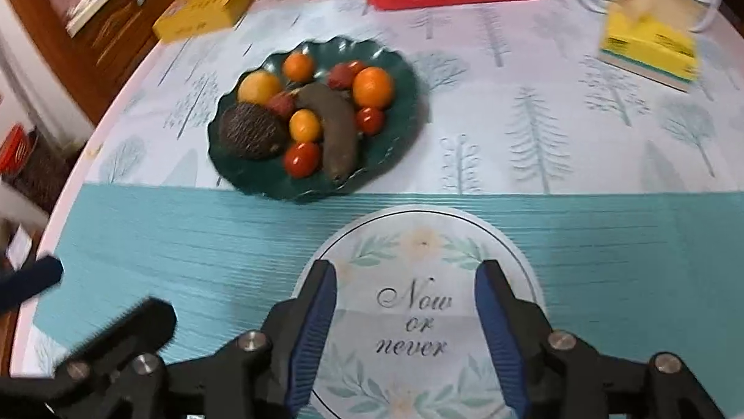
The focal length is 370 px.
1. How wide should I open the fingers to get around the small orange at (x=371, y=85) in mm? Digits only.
42
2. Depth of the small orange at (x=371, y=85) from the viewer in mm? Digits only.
367
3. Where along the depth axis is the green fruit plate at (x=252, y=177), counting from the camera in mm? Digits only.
355
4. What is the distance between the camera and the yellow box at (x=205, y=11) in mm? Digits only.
543
